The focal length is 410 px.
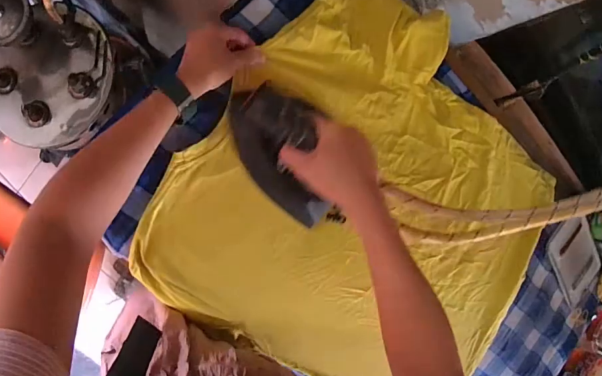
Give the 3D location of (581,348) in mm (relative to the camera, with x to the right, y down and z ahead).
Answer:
(673, 406, 762)

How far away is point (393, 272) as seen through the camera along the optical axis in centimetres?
38.0

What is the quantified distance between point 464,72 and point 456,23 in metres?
0.11

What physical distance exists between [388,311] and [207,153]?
0.959ft

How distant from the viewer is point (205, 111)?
503 mm

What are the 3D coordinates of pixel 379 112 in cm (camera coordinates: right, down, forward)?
(11.2, -10.6, 56.9)

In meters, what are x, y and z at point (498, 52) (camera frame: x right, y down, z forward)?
(0.363, -0.236, 0.657)

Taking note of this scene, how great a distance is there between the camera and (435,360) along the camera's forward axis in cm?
34.6

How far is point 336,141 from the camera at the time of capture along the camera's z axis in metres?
0.42

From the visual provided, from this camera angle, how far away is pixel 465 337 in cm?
64.9

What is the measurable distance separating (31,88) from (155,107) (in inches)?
17.61

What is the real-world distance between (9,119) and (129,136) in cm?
45.0

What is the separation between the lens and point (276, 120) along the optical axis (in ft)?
1.37

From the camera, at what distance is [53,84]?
0.64 meters

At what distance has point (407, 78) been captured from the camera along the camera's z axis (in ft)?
1.88

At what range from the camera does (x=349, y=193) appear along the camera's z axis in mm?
408
